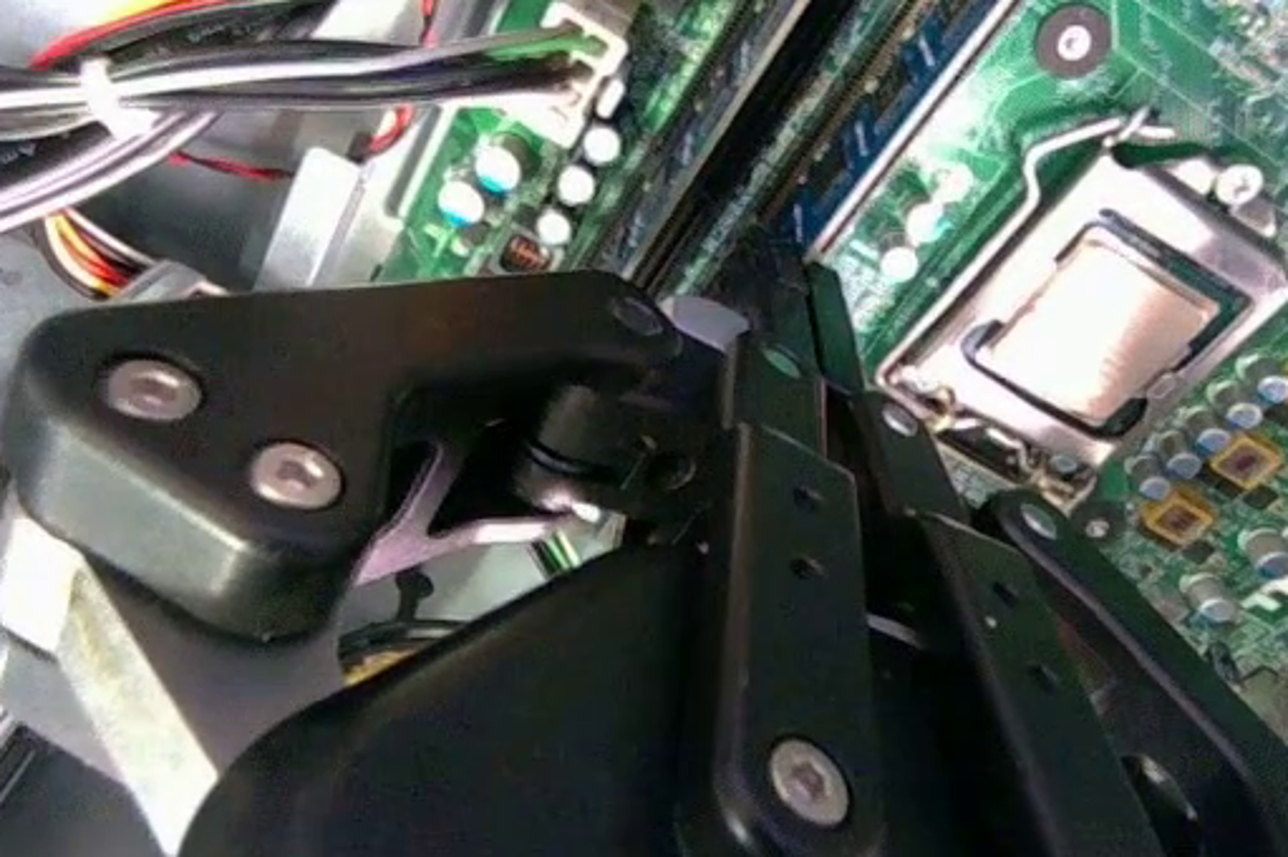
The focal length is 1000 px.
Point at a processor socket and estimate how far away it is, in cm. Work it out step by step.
Location: (1082, 328)
Edge pixels: (1005, 430), (1192, 193)
Size in the image = sqrt((1192 - 1005)**2 + (430 - 193)**2) = 302 px
Physical size ~ 5.5 cm
Depth = focal length * physical size / size in the image = 1000 * 5.5 / 302 = 18.2 cm
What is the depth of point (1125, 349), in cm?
18.3
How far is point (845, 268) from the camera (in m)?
0.185
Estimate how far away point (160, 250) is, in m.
0.209
